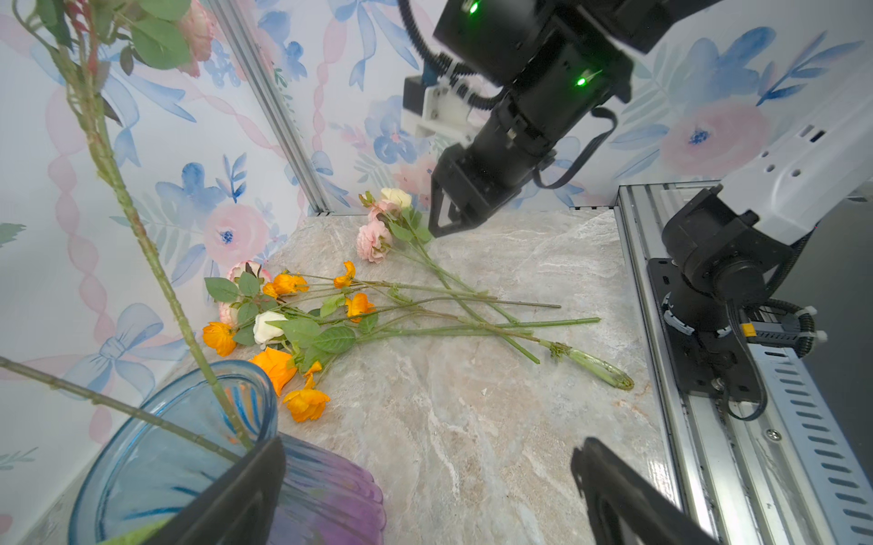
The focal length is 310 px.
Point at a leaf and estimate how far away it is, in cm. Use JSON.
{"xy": [159, 40], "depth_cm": 21.1}
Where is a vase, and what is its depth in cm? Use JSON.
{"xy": [150, 473], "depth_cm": 17.7}
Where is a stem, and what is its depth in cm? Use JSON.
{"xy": [156, 418], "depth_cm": 18.5}
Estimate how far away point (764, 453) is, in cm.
28.3
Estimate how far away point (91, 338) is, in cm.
45.0
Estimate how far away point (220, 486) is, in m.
0.072
